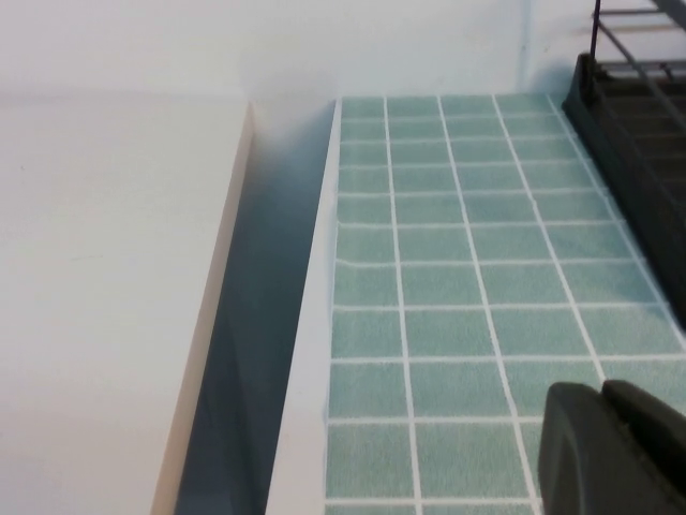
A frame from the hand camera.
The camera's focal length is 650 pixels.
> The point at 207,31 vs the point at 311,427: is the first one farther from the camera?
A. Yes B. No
A
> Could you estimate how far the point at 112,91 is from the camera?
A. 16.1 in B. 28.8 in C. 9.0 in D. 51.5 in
B
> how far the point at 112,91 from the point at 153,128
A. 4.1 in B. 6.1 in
A
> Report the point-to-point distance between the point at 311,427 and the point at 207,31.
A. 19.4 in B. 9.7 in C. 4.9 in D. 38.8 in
A
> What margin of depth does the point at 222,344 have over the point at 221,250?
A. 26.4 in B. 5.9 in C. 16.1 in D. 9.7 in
C
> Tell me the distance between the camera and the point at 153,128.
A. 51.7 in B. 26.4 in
B
